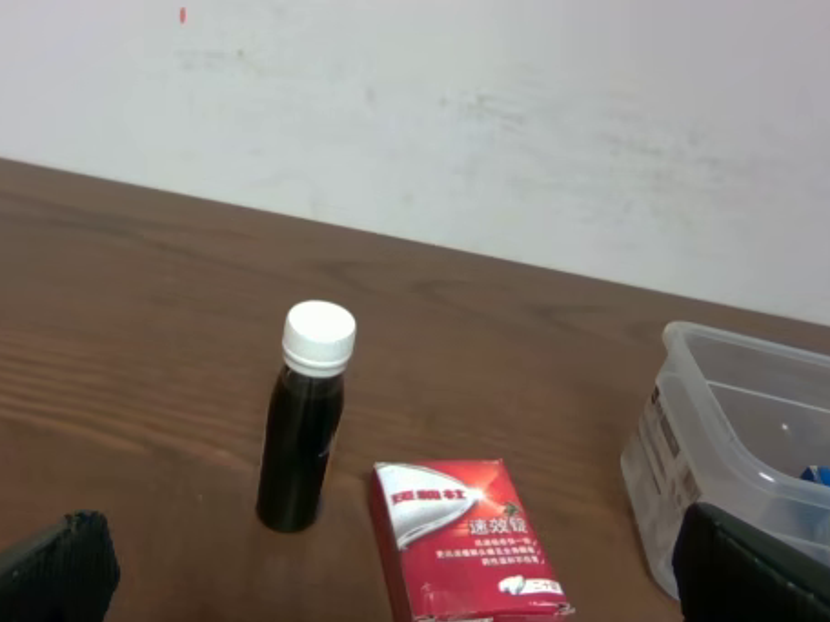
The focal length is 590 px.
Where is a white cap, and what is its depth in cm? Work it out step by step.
Location: (323, 324)
Edge pixels: (312, 374), (324, 302)
Size in the image = √((324 - 312)² + (374 - 302)²) = 73 px
Real size ≈ 3.0 cm
Distance = focal length × real size / size in the image = 590 × 3.0 / 73 = 24.2 cm
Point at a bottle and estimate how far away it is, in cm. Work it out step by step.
Location: (306, 408)
Edge pixels: (270, 410), (336, 423)
Size in the image = √((336 - 270)² + (423 - 410)²) = 67 px
Real size ≈ 2.9 cm
Distance = focal length × real size / size in the image = 590 × 2.9 / 67 = 25.5 cm
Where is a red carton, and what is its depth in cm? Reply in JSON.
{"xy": [475, 591], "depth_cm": 24.4}
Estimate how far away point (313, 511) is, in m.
0.294
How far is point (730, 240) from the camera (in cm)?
58.5
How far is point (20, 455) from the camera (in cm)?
29.6
